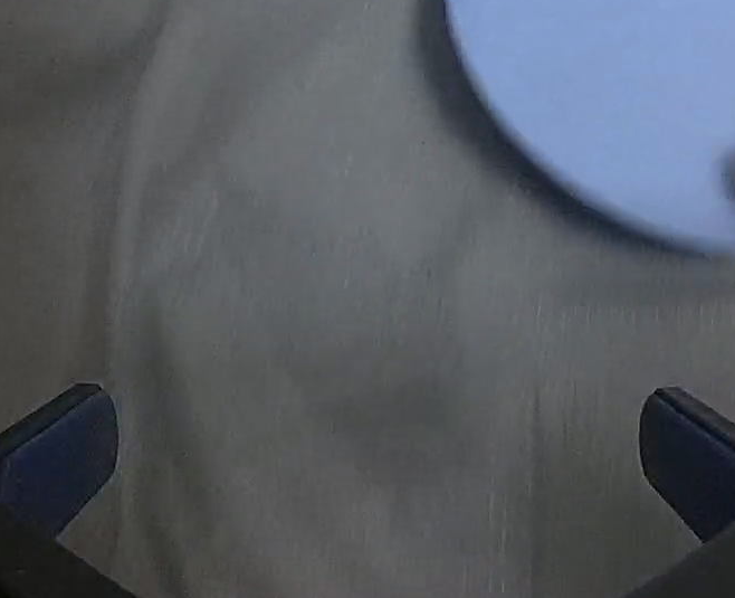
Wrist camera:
Which object has the greater depth, the spot at (270, 73) or the spot at (284, 416)? Answer: the spot at (270, 73)
Where along the depth axis is the spot at (273, 576), counting from the camera? Roughly is fine. Answer: 24 cm
Please report the distance between the lens and the spot at (170, 104). Roughly is fine. Answer: 29 cm
what is distance of the spot at (292, 95) to the camera
Roughly is fine. Answer: 29 cm
How far does the camera sit from the spot at (508, 392)? Roughly is fine. Answer: 26 cm
So how far is the spot at (508, 392) from the spot at (292, 95)? Roughly is fine. Answer: 13 cm
Estimate the distance between the camera and the spot at (721, 136). Roughly is fine. Answer: 28 cm
